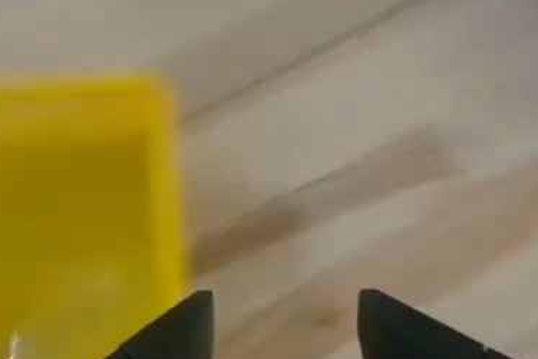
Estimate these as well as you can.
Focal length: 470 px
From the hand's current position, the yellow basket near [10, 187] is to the left.
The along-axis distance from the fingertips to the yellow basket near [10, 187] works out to 113 millimetres.
